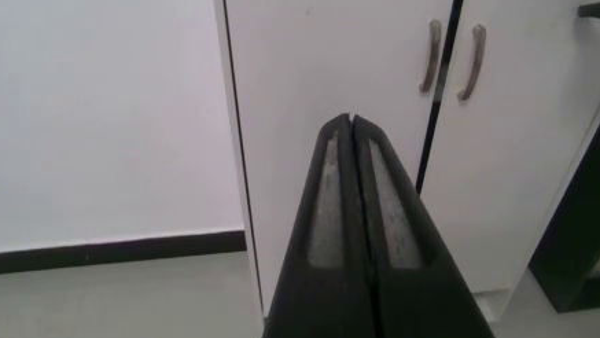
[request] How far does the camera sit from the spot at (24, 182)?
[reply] 89.3 cm
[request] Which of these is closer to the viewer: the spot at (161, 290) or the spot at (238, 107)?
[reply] The spot at (238, 107)
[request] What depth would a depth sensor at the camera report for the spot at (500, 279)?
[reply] 83.7 cm
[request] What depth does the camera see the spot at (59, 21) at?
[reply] 69.3 cm
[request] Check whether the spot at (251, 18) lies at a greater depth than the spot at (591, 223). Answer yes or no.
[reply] No
